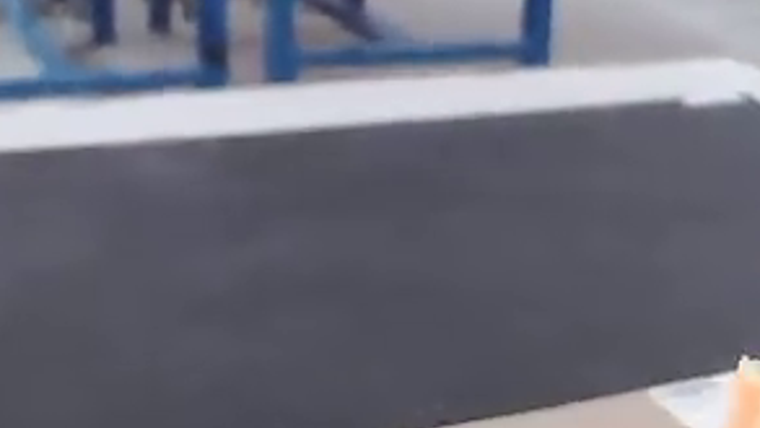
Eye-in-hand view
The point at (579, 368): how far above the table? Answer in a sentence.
Measured up from the table, the point at (579, 368) is at 0.0 in.
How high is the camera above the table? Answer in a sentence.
The camera is 11.4 in above the table.
